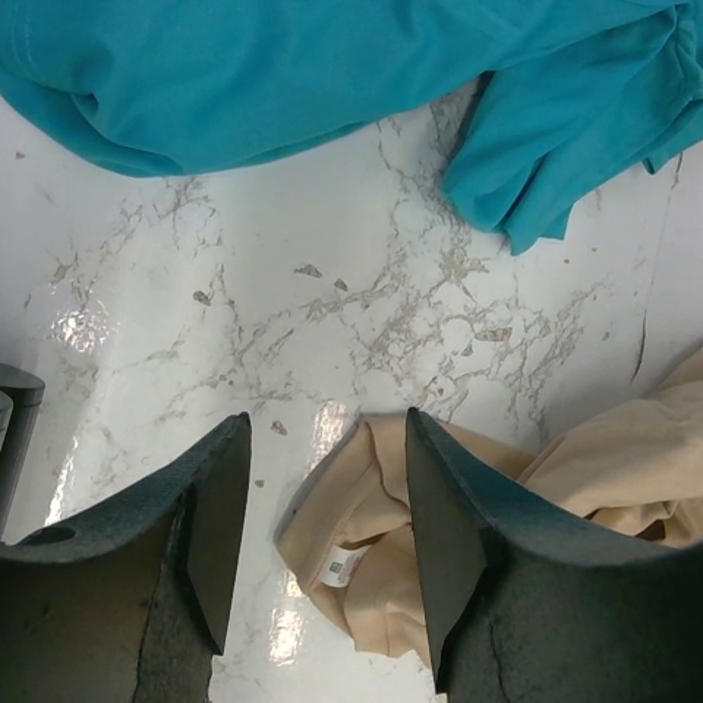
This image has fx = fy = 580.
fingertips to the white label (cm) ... 19.2
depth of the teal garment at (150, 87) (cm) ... 25.7
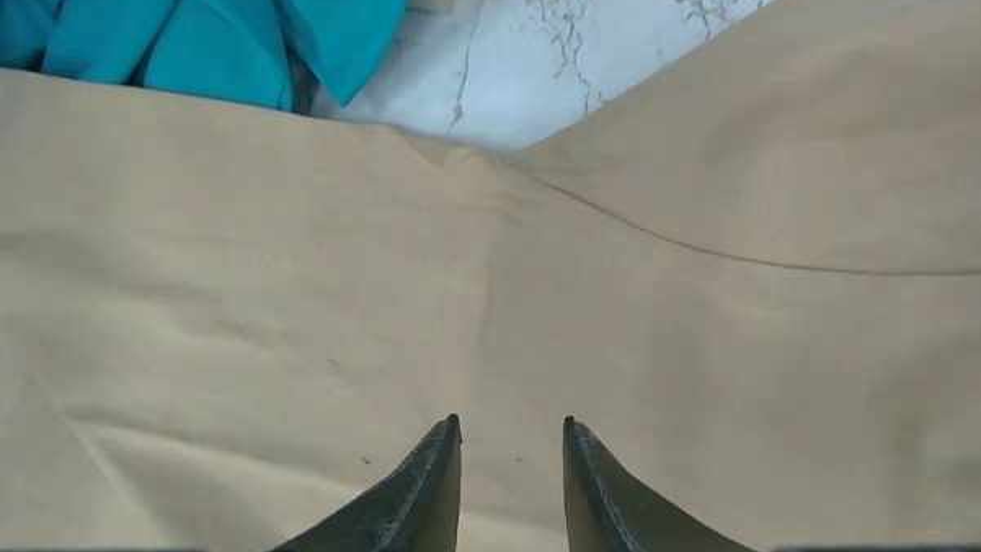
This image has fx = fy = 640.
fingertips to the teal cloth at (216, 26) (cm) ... 20.6
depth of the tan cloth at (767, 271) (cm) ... 22.7
